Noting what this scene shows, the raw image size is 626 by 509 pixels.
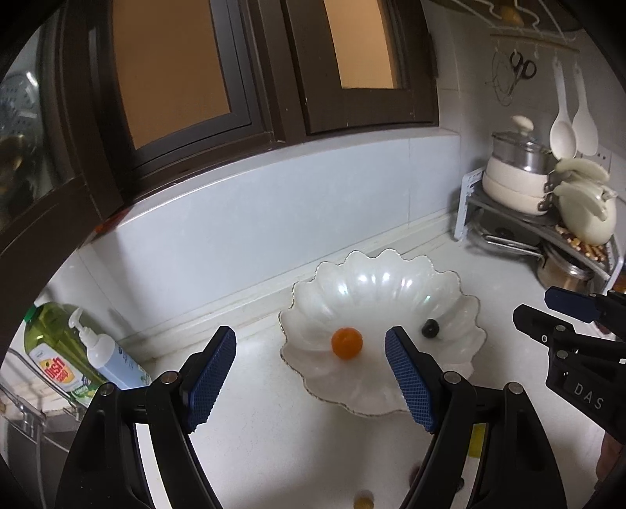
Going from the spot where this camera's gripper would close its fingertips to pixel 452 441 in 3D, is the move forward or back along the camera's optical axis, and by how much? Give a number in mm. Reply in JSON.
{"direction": "back", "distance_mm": 87}

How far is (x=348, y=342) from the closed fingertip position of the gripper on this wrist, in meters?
0.199

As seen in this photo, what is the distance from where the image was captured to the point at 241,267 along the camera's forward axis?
0.375m

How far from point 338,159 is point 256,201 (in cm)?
14.2

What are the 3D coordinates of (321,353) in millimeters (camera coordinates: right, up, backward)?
(17, -126, -329)

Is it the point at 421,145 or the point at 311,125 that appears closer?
the point at 311,125

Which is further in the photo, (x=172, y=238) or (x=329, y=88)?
(x=329, y=88)

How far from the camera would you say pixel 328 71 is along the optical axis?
0.314 metres

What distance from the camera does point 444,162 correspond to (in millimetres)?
441

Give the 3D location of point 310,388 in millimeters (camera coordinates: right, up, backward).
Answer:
(0, -133, -238)

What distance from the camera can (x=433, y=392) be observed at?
0.065 m

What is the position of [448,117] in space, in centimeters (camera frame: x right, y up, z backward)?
(33.1, 35.6, -42.4)

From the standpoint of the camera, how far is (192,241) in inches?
12.47

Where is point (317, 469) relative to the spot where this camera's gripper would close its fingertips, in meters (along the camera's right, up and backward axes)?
(0.009, -0.206, -0.079)

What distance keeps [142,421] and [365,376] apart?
29.1 cm

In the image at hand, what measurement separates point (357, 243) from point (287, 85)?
315mm

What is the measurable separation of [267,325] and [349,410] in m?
0.232

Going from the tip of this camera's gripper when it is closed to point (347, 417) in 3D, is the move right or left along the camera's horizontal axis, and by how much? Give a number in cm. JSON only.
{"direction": "right", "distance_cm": 4.8}

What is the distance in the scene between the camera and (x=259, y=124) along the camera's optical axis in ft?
1.292

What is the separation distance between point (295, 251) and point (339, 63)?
0.362 metres

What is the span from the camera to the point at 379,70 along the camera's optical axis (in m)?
0.358

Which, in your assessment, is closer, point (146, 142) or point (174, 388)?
point (174, 388)

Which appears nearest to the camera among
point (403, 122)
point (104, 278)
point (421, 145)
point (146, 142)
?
point (104, 278)

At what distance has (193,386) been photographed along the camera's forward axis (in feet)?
0.223

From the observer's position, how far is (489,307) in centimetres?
34.5

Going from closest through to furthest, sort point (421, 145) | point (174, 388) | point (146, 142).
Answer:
point (174, 388) → point (146, 142) → point (421, 145)

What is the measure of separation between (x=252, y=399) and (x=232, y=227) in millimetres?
250
